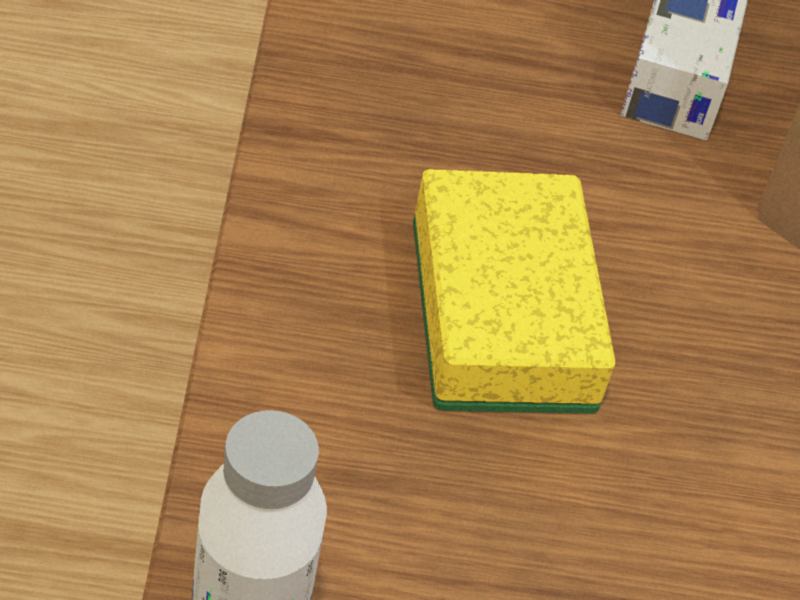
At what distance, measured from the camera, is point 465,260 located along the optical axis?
0.764m

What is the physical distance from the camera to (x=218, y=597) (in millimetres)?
629

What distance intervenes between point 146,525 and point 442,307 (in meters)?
0.798

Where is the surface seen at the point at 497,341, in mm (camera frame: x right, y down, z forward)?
(39, 17, 737)

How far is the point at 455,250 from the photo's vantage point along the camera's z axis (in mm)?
767

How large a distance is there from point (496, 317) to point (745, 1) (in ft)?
0.810

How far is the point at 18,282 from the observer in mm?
1638

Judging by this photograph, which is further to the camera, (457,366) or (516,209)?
(516,209)

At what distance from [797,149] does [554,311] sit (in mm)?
146

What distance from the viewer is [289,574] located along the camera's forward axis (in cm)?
61.6

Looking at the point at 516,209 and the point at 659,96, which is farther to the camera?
the point at 659,96

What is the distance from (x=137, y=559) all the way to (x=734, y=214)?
0.759m

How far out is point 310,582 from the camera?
63.7 cm

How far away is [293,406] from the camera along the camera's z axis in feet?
2.443

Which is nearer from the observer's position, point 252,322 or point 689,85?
point 252,322

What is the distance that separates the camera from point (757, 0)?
95.7 cm

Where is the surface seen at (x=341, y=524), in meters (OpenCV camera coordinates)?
(-0.023, 0.087, 0.711)

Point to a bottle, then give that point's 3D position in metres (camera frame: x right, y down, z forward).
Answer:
[261, 514], at (-0.045, 0.069, 0.596)
